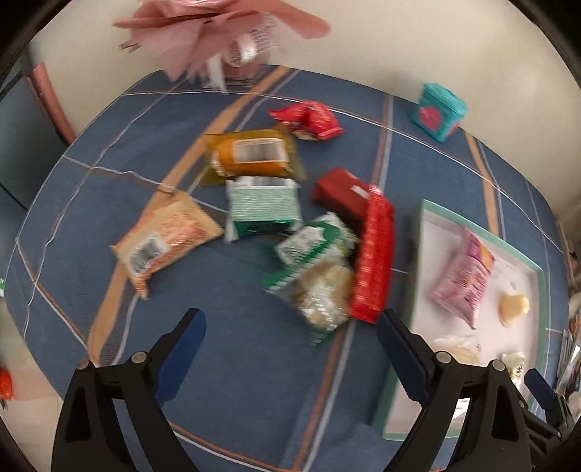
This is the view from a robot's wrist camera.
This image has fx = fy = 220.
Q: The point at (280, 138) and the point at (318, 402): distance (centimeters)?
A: ~24.6 centimeters
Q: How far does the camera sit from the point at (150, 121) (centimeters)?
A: ~28.4 centimeters
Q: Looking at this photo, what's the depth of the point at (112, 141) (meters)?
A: ~0.268 meters
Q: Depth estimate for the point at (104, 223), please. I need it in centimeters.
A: ~20.5 centimeters
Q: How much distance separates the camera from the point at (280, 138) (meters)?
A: ~0.205 meters
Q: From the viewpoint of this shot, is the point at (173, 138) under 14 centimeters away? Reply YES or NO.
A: NO
